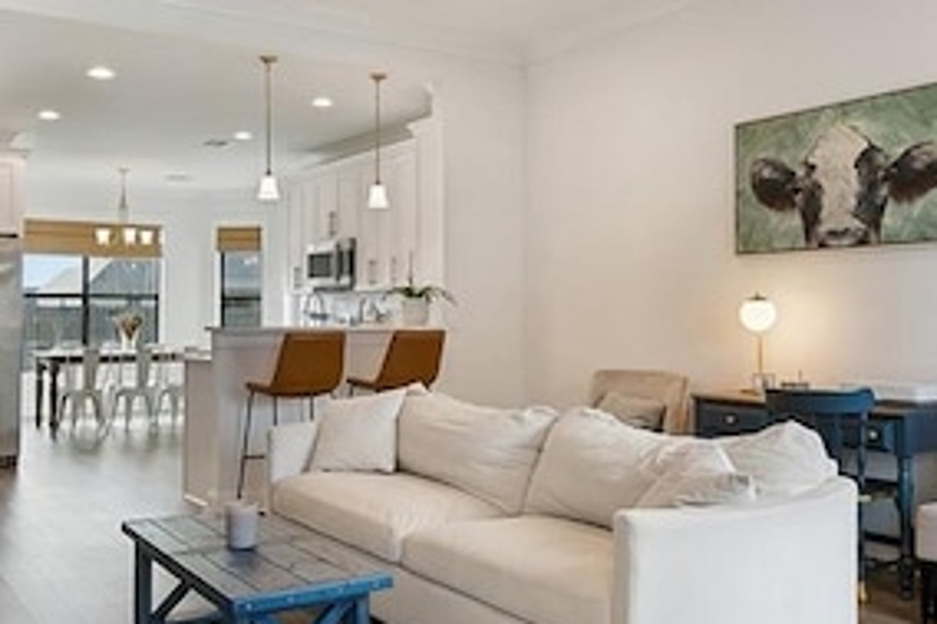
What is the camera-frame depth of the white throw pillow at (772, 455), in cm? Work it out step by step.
Opposite edges: (718, 442), (839, 475)
Real size across the line of sight ≈ 35.4 cm
Size in pixels = sqrt((839 - 718)^2 + (475 - 442)^2) = 125 px
Focal length ≈ 970 px
Distance = focal length * real size / size in pixels = 970 * 35.4 / 125 = 274.7 cm
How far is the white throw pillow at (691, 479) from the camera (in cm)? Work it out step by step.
Opposite edges: (639, 501), (757, 496)
Real size across the line of sight ≈ 32.2 cm
Size in pixels = sqrt((757 - 639)^2 + (501 - 496)^2) = 118 px
Distance = focal length * real size / size in pixels = 970 * 32.2 / 118 = 264.7 cm
